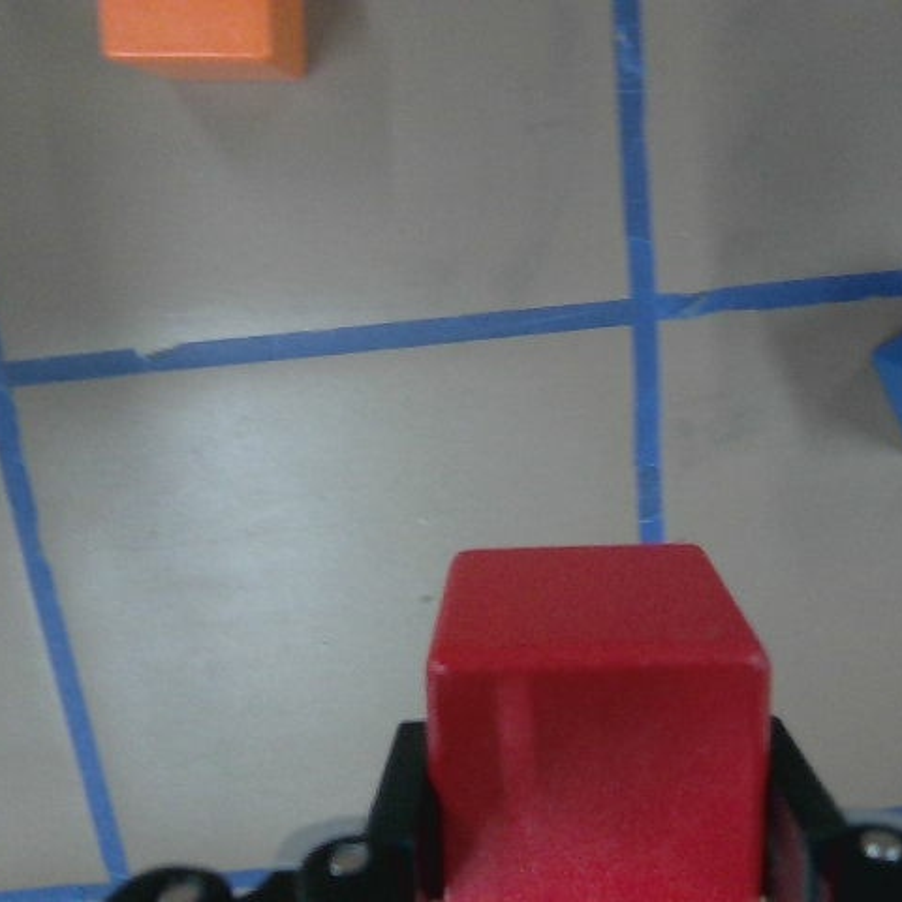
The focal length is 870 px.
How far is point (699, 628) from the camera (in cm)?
13.3
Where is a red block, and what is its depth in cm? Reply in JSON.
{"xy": [600, 675], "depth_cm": 12.5}
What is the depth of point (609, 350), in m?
0.33
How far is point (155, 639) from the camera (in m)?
0.36
